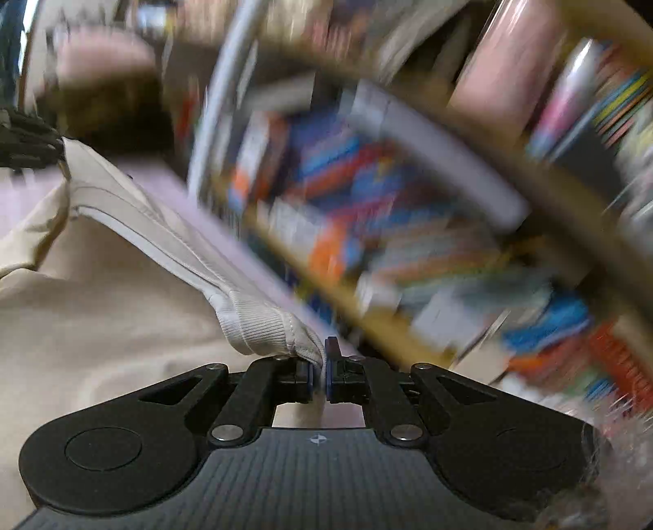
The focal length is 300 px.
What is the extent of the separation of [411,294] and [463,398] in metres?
0.341

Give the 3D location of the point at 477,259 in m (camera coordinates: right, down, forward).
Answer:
(0.199, -0.015, 0.343)

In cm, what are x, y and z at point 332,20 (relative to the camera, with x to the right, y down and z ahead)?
(2.1, -37.1, 33.3)

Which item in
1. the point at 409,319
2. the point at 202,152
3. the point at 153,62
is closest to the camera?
the point at 409,319

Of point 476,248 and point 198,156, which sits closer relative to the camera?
point 476,248

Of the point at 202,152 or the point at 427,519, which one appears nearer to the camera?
the point at 427,519

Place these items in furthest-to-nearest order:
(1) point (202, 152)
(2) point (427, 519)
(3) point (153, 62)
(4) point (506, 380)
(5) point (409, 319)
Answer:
(3) point (153, 62) > (1) point (202, 152) > (5) point (409, 319) > (4) point (506, 380) > (2) point (427, 519)

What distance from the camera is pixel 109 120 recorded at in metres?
0.442

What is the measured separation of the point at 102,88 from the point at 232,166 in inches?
13.42

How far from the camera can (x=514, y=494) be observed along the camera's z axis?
0.106ft

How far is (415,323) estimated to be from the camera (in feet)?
1.277

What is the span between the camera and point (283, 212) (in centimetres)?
48.8

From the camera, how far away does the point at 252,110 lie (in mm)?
429

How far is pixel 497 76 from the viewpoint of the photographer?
7.85 inches

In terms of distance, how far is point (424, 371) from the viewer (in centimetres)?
8.4

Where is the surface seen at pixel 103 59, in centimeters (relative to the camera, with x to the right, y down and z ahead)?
(-53.5, -53.2, 47.2)

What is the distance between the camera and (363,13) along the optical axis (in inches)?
12.21

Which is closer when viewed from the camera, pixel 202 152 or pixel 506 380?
pixel 506 380

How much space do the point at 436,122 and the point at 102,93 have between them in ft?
1.983

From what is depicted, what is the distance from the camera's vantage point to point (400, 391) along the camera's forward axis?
7.4cm

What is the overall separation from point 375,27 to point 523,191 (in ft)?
0.930

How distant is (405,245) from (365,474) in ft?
1.212

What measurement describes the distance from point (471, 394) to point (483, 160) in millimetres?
270
